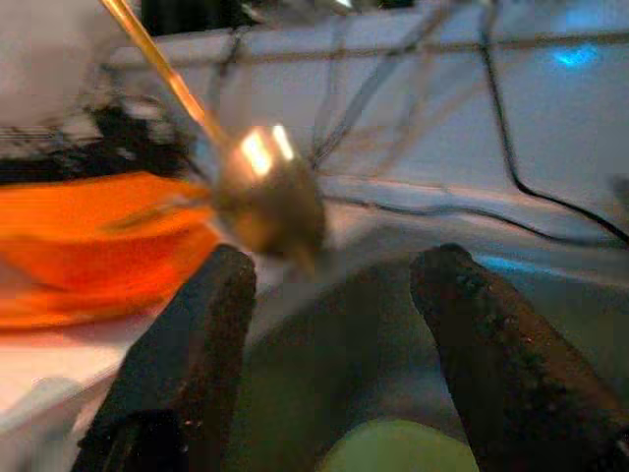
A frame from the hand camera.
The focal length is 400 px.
i need the depth for the spot at pixel (x=333, y=157)
(Unit: cm) Roughly is fine. Tell me briefly. -> It's roughly 55 cm from the lens.
In this picture, how far from the camera is the spot at pixel (x=147, y=298)? (Unit: cm) Roughly is fine. Tell me briefly. -> It's about 28 cm away.
How far is the spot at pixel (x=51, y=283) from me, looking through this camera? (Unit: cm) Roughly is fine. Tell me briefly. -> Estimated at 28 cm.
Which one is less deep in the scene, the spot at pixel (x=430, y=305) or the spot at pixel (x=206, y=383)? Tell me briefly. -> That would be the spot at pixel (x=206, y=383).
What's the distance to the spot at pixel (x=240, y=51) from the camera position? (Unit: cm) Roughly is fine. Tell me briefly. -> Estimated at 57 cm.
Roughly how far is the spot at pixel (x=430, y=305) from the spot at pixel (x=240, y=51) in the actual scene? (Unit: cm) Roughly is fine. Tell me briefly. -> 57 cm
Measure the spot at pixel (x=333, y=157) to the spot at pixel (x=147, y=298), straight line. (Unit: cm) Roughly is fine. Tell me briefly. -> About 34 cm apart.
